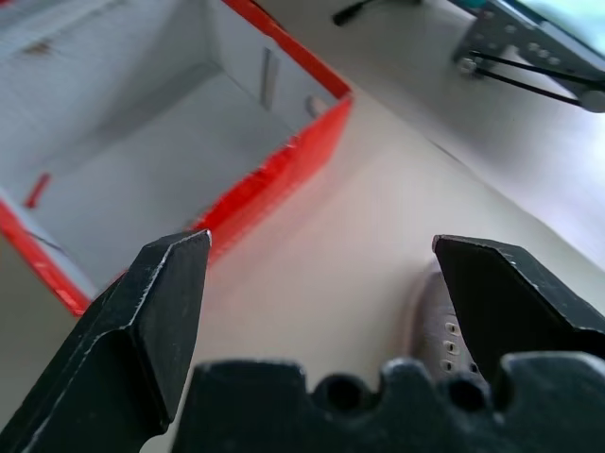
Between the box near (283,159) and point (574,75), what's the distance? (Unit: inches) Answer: Around 9.7 in.
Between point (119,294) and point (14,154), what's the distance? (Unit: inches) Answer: Around 10.0 in.
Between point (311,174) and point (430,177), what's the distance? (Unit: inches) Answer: Around 4.1 in.
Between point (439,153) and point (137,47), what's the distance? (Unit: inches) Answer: Around 10.0 in.
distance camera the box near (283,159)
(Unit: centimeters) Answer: Roughly 22.3 cm from the viewpoint.
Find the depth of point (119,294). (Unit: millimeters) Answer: Depth: 64 mm.
